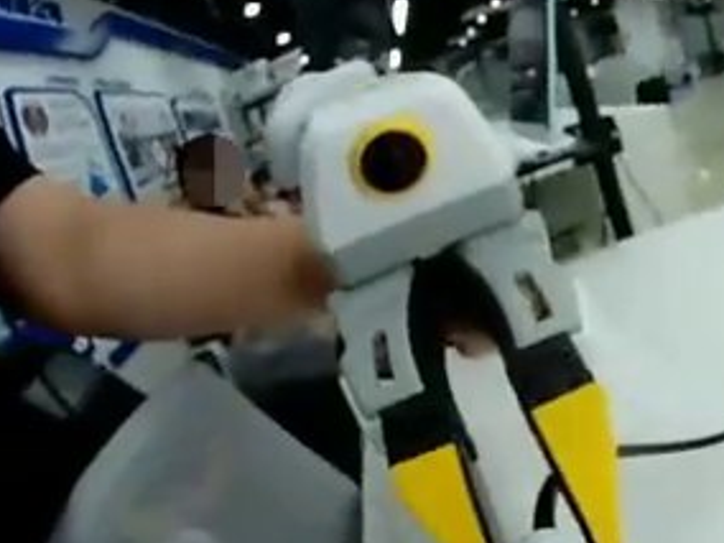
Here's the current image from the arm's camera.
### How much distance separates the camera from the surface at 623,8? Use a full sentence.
The surface at 623,8 has a depth from the camera of 479.6 centimetres.

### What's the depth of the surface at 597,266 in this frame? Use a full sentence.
The depth at the surface at 597,266 is 61.0 centimetres.

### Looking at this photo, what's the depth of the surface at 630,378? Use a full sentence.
The surface at 630,378 lies at roughly 37.2 centimetres from the camera.

